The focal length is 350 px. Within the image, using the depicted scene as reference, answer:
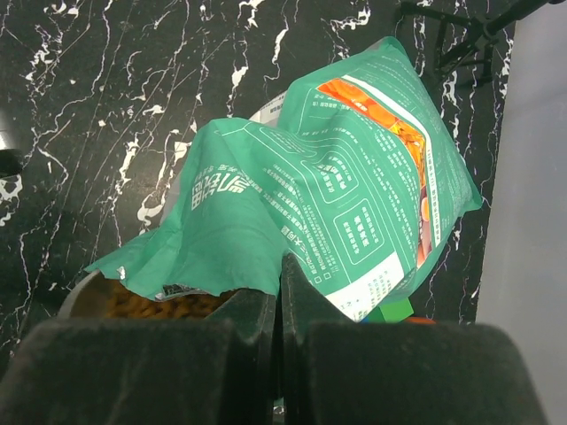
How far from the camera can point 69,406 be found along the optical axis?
0.028 metres

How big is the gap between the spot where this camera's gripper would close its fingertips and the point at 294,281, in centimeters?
4.1

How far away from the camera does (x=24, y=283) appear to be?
32.0cm

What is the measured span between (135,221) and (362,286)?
0.260 meters

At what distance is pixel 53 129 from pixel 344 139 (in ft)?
0.981

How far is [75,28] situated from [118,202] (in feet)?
0.597

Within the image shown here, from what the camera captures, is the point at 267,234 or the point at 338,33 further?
the point at 338,33

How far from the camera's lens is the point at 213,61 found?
0.388 meters

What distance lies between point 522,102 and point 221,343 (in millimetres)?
627

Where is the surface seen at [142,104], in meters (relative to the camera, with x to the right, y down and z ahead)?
(-0.149, -0.117, 0.362)

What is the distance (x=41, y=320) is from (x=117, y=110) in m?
0.217

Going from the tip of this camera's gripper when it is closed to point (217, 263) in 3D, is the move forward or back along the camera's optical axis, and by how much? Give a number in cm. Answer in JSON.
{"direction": "back", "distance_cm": 2.4}

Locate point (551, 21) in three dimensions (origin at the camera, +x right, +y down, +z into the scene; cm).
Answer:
(39.9, -29.0, 51.4)

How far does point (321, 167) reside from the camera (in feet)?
0.589

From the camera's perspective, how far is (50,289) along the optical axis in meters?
0.326

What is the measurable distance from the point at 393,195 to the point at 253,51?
0.949ft

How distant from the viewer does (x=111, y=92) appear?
0.354 metres

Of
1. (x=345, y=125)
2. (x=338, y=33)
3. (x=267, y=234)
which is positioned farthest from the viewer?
(x=338, y=33)

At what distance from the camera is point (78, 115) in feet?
1.127

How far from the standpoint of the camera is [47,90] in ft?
1.106

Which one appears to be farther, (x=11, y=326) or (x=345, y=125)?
(x=11, y=326)

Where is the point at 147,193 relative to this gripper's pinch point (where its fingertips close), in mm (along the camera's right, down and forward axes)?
(-139, -43, 208)

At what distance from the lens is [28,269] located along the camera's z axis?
0.322 metres

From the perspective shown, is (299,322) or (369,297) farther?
(369,297)

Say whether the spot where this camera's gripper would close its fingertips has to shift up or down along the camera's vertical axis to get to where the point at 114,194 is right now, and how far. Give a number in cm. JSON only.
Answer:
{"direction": "up", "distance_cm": 4.2}

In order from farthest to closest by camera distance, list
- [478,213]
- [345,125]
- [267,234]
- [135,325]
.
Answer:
1. [478,213]
2. [345,125]
3. [267,234]
4. [135,325]

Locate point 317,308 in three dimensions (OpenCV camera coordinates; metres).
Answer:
(0.008, 0.023, 0.087)
